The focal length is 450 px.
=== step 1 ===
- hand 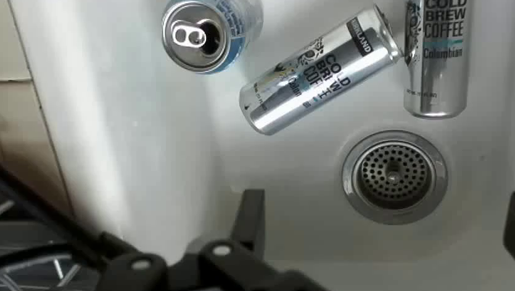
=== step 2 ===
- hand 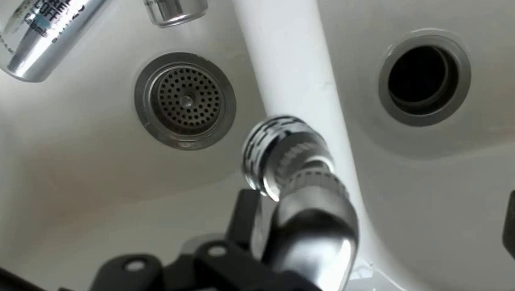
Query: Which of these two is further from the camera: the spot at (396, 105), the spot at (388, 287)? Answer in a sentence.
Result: From the camera's viewpoint, the farther of the spot at (396, 105) and the spot at (388, 287) is the spot at (396, 105).
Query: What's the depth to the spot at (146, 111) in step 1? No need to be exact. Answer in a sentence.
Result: The photo places the spot at (146, 111) in step 1 at a depth of 37 centimetres.
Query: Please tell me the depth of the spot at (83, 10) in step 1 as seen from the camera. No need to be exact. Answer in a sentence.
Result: The estimated depth of the spot at (83, 10) in step 1 from the camera is 30 centimetres.
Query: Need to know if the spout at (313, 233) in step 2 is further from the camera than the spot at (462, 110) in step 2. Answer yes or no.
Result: no
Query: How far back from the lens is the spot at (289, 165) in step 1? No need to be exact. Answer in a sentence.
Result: From the look of it, the spot at (289, 165) in step 1 is 51 centimetres from the camera.
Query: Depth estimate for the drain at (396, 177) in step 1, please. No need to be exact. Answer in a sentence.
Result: The camera sees the drain at (396, 177) in step 1 at a depth of 49 centimetres.
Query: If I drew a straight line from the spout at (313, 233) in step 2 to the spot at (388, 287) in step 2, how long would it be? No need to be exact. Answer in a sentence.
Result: In the real scene, the spout at (313, 233) in step 2 and the spot at (388, 287) in step 2 are separated by 25 centimetres, point to point.
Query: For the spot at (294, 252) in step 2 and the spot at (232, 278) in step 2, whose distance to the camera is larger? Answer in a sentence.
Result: Of the spot at (294, 252) in step 2 and the spot at (232, 278) in step 2, the one farther from the camera is the spot at (294, 252) in step 2.
